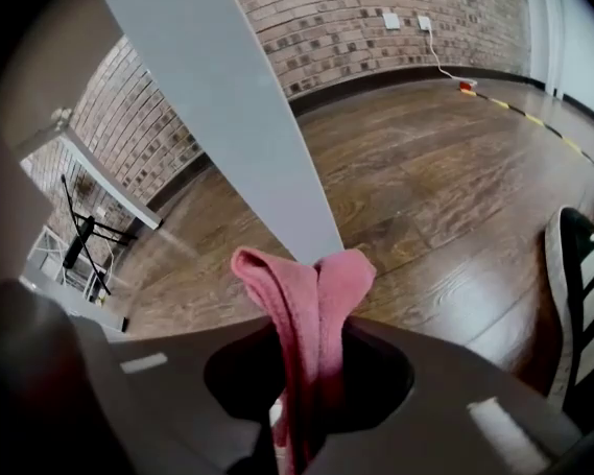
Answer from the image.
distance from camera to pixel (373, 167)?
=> 0.256 m
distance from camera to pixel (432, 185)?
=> 0.181 m
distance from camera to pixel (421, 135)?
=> 0.255 m
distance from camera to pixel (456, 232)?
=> 0.133 m
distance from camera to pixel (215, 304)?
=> 0.230 m
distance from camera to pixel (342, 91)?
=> 0.634 m
